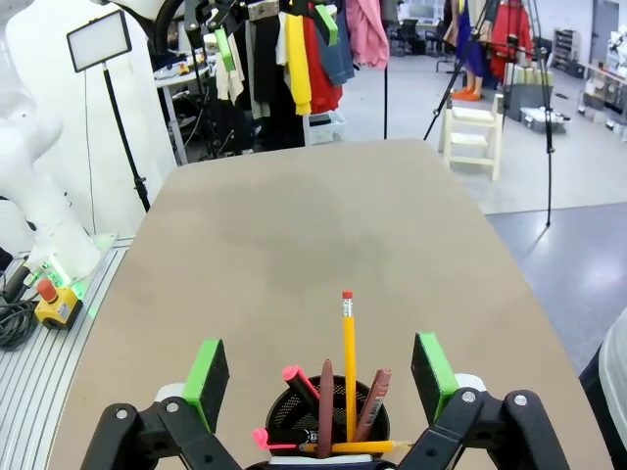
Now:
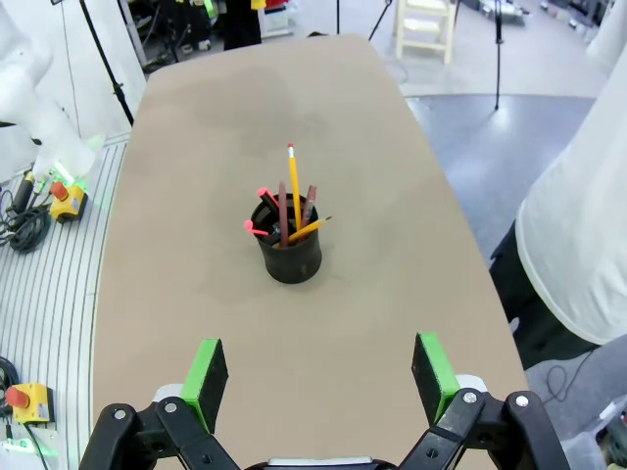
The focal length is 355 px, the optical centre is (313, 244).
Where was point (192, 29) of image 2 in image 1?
[235, 135]
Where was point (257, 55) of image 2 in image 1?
[299, 158]
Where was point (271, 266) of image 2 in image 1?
out of view
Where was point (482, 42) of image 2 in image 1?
[528, 154]
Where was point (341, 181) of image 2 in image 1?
[411, 339]
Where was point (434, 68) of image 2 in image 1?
[482, 185]
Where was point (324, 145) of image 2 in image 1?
[386, 282]
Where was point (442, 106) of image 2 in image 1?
[492, 226]
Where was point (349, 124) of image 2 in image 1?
[418, 253]
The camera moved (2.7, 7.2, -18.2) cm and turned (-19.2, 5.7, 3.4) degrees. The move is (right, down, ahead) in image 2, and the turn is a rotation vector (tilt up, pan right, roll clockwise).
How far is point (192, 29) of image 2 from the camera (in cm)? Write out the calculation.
Same point in image 1: (235, 135)
Lens distortion: too large to triangulate
Estimated depth: about 245.3 cm
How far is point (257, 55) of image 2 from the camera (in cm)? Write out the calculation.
Same point in image 1: (299, 158)
Lens distortion: too large to triangulate
Estimated depth: about 82.7 cm
